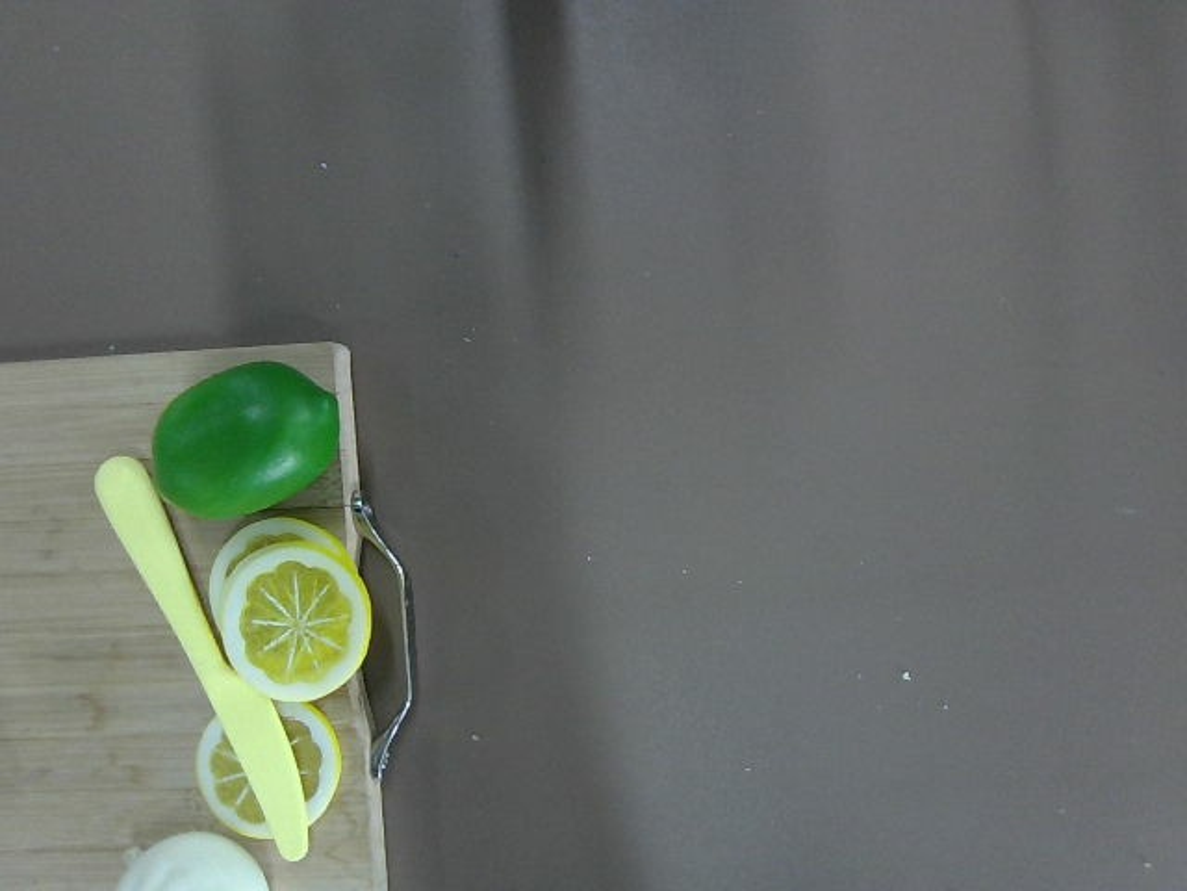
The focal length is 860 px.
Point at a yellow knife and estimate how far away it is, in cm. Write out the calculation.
Position in the image: (134, 509)
Edge pixels: (112, 459), (307, 839)
Size in the image = √((307 − 112)² + (839 − 459)²) = 427 px
Real size ≈ 16.8 cm
Depth = focal length × real size / size in the image = 860 × 16.8 / 427 = 33.8 cm
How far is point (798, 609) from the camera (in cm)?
34.5
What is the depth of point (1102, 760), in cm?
34.1
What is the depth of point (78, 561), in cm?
34.5
